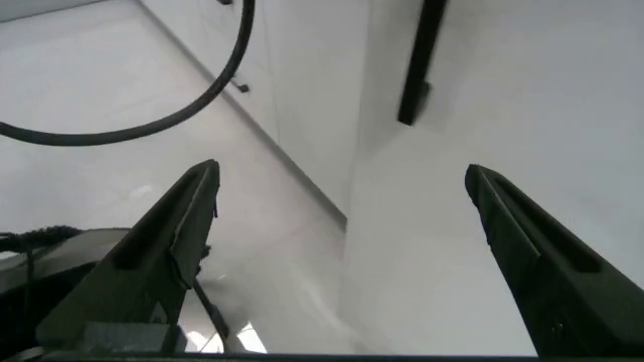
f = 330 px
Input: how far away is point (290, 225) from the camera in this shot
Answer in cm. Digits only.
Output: 82.4
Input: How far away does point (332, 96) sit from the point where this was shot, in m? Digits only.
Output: 0.522
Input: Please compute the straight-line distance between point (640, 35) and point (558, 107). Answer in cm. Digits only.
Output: 6.7
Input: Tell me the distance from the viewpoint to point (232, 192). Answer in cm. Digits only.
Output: 88.9
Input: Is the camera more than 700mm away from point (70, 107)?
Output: yep
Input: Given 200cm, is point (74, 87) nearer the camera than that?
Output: yep
